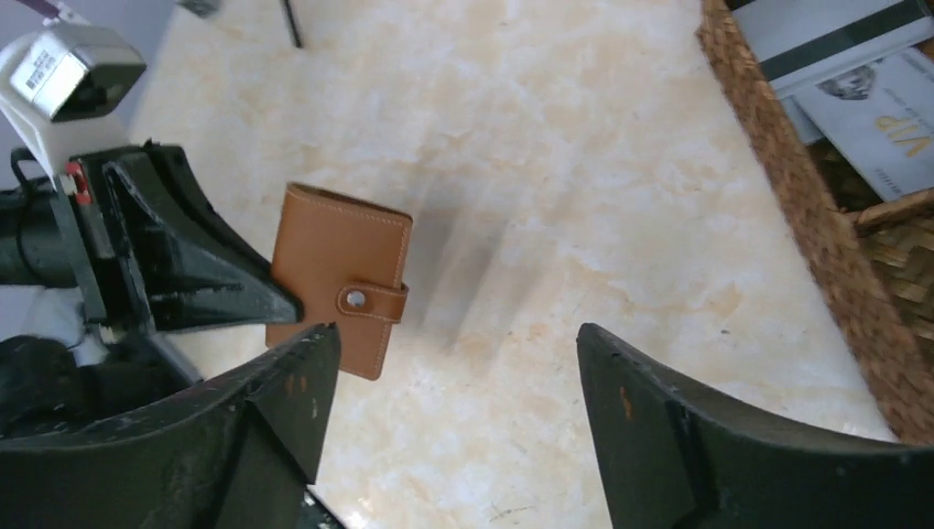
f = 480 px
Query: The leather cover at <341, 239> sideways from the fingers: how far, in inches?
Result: Left by 3 in
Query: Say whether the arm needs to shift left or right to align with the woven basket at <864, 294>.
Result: Right
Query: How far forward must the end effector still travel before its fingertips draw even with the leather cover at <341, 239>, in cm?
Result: ~11 cm
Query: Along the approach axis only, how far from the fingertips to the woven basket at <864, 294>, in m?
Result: ~0.03 m
